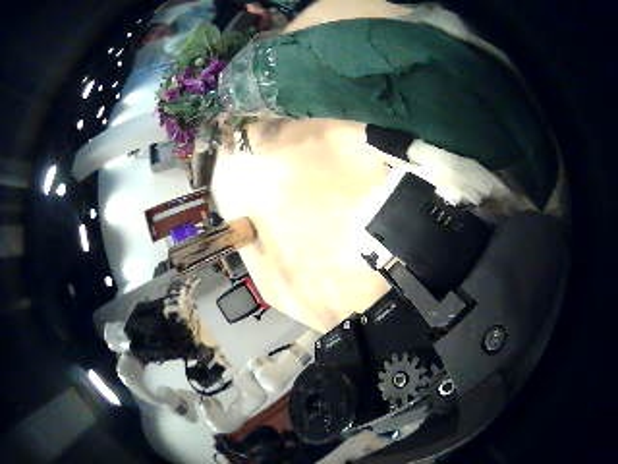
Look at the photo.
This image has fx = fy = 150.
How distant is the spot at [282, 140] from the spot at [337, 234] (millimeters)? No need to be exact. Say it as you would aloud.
two hundred sixteen millimetres
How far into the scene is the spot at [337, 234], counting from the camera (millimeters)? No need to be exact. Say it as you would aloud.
two hundred fifty-eight millimetres
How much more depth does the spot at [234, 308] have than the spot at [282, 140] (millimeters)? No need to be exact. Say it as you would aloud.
one thousand four hundred thirty-four millimetres
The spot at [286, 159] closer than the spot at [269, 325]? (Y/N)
Y
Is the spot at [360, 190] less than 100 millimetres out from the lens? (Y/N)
N
